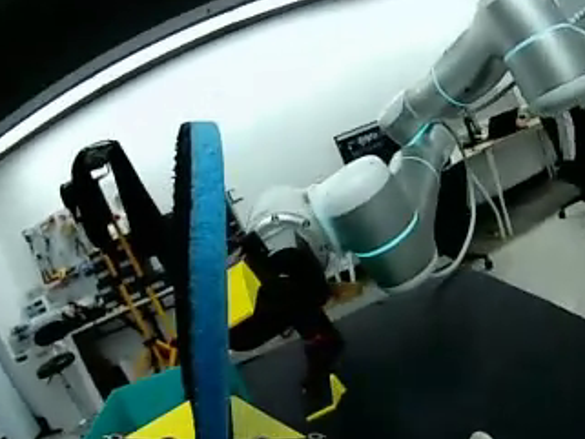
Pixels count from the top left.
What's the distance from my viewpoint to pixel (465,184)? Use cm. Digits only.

208.7

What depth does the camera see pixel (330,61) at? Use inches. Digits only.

126.8

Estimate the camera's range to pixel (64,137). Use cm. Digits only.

301.3

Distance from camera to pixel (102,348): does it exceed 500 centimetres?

no

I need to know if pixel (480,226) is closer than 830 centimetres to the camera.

yes

